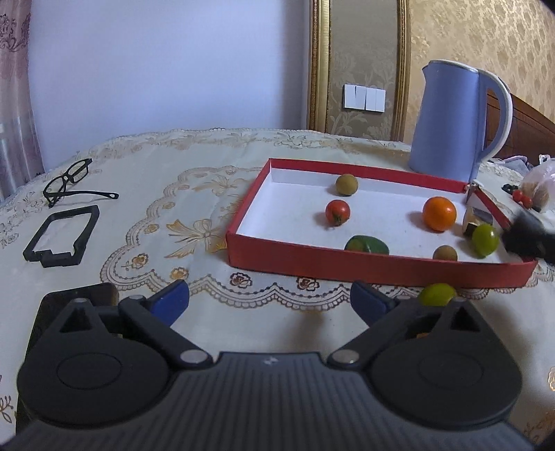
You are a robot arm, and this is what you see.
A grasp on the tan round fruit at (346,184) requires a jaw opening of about 3 centimeters.
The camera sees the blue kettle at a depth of 35 centimeters.
